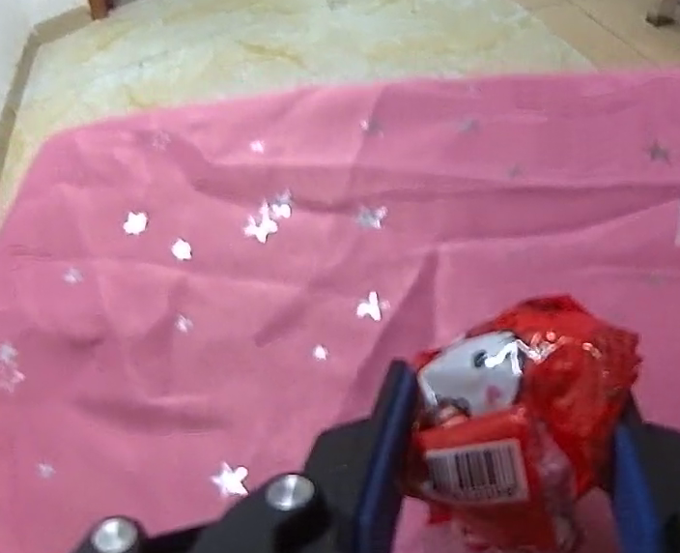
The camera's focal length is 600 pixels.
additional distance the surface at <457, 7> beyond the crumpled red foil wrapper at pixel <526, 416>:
174.8 cm
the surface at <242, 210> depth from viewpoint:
21.9 cm
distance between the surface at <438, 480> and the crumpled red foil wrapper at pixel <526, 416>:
2.0 cm
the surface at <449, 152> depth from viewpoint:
22.2 cm
